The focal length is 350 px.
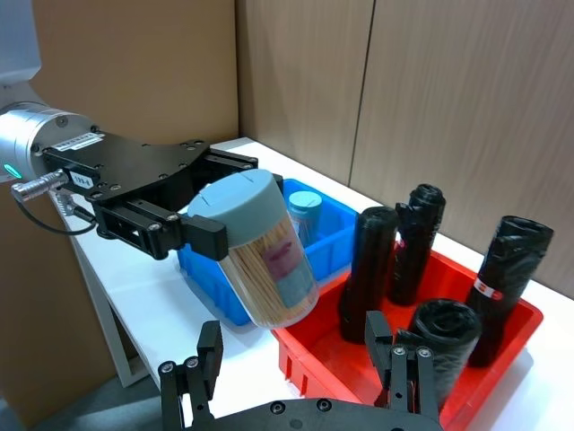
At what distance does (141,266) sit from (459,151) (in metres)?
0.515

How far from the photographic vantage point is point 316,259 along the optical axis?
0.466 meters

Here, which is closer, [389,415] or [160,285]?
[389,415]

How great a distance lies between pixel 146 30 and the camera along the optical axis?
0.723 metres

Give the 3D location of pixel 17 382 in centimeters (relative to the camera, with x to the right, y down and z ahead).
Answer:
(-64.6, 40.1, 84.6)

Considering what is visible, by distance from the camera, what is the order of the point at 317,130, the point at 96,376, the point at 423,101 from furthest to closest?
the point at 96,376 > the point at 317,130 > the point at 423,101

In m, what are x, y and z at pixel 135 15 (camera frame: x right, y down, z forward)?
(-0.298, -0.399, 0.697)

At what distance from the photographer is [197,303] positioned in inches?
18.01

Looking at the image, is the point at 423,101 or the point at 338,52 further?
the point at 338,52

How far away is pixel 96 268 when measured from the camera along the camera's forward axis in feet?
1.679

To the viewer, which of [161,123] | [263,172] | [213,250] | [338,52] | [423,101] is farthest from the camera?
[161,123]

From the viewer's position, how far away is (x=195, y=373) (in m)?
0.135

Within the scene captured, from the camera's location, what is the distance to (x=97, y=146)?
0.230 meters

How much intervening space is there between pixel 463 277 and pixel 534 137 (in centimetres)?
21.8

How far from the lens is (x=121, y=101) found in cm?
75.1

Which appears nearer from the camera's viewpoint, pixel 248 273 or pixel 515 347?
pixel 248 273

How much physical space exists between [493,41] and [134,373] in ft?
3.733

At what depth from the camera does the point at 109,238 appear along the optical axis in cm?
18.7

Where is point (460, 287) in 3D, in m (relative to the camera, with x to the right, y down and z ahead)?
(0.213, 0.087, 0.427)

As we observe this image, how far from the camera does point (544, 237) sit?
32.4 centimetres

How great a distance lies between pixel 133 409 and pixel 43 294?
1.376 feet

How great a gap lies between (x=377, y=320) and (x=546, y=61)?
0.460m

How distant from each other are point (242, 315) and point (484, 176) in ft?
1.345
